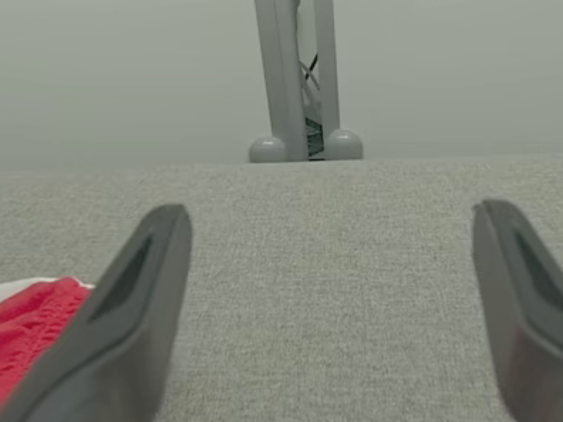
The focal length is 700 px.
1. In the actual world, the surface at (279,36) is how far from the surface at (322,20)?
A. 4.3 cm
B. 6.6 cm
A
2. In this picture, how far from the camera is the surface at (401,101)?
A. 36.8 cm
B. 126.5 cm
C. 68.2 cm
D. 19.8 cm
C
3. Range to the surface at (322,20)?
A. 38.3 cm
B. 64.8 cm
B
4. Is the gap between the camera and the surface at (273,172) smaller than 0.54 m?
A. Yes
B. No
A
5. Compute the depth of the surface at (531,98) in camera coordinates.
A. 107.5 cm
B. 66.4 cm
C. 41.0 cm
B
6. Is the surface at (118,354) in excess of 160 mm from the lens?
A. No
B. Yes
A
